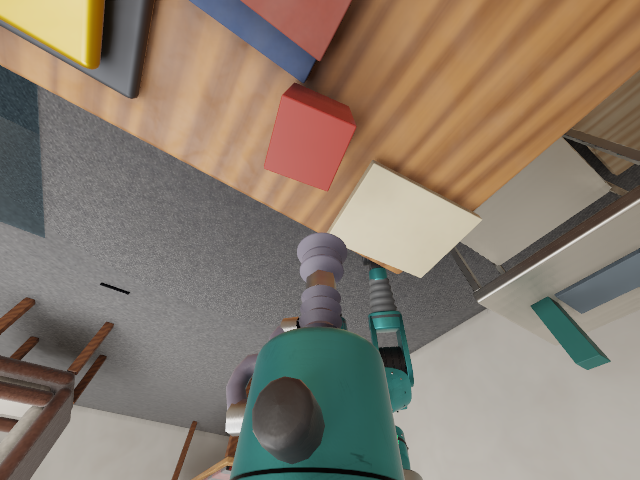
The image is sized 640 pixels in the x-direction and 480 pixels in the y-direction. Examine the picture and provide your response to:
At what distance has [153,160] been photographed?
1177mm

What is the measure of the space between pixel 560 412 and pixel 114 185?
8.116ft

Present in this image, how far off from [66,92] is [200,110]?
0.178 metres

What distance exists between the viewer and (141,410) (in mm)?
3092

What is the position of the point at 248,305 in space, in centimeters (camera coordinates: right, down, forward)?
(-51.5, 47.2, 181.1)

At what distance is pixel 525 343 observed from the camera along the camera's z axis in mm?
1480

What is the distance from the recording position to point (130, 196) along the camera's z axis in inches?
51.00

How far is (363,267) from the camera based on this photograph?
1561 millimetres

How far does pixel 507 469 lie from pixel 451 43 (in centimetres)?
192.5

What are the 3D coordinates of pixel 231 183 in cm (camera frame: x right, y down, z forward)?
(-14.7, -9.4, 41.7)

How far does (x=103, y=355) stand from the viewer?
2.281 metres

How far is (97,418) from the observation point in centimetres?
304.5

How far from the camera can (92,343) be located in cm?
182.6

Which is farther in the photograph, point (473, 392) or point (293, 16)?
point (473, 392)

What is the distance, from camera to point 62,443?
9.117 feet

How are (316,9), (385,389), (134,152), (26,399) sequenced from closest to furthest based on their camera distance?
1. (385,389)
2. (316,9)
3. (134,152)
4. (26,399)

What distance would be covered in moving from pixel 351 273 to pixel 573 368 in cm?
120.2

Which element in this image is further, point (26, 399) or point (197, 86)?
point (26, 399)

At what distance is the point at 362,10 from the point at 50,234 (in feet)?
6.576

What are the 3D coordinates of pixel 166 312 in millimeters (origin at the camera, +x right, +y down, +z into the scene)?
(-1149, 543, 1883)

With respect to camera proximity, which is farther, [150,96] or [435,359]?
[435,359]

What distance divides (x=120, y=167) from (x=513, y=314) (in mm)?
1719

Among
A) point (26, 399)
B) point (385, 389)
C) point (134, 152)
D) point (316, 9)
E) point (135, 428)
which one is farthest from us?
point (135, 428)
